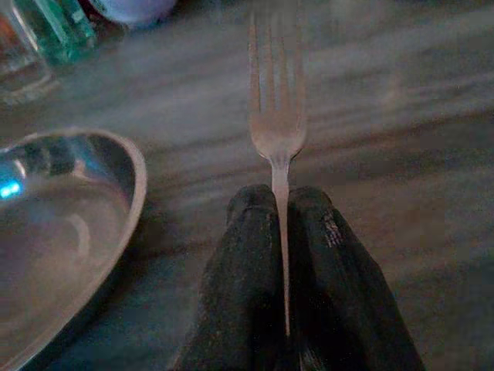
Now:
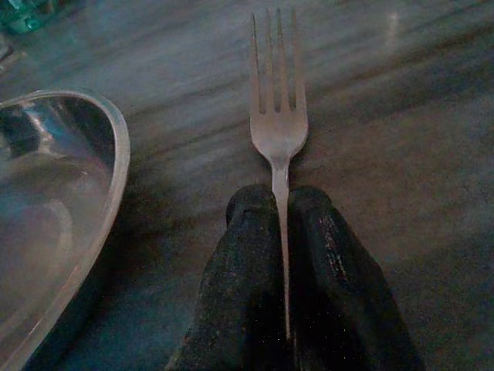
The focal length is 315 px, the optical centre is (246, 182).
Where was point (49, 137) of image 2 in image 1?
[81, 164]
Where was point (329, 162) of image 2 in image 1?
hidden
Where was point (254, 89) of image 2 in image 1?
[248, 146]
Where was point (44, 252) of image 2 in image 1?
[65, 257]
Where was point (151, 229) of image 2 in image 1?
[152, 249]
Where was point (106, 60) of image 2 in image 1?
[131, 100]
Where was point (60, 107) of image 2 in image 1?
[93, 142]
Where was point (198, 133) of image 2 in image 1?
[199, 176]
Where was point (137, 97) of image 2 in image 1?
[154, 137]
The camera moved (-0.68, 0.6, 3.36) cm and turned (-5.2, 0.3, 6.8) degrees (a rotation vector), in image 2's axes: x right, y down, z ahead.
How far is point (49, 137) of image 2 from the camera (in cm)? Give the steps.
In image 1: (81, 164)
Lens distortion: small
Corrected for the turn = (81, 164) rotated by (5.2, -0.3, -6.8) degrees = (75, 155)
Disparity in x = 75 − 49 = 26 px
Pixels from centre = 75 − 246 = -171 px
Depth = (focal length × move right − pixels from centre × move ahead) / disparity = (315 × (-0.68) − (-171) × 3.36) / 26 = (-214.2 − (-574.56)) / 26 = 360.36 / 26 = 13.9 cm
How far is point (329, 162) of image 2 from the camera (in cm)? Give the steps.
In image 1: hidden, so can't triangulate
Depth ≈ 11.0 cm
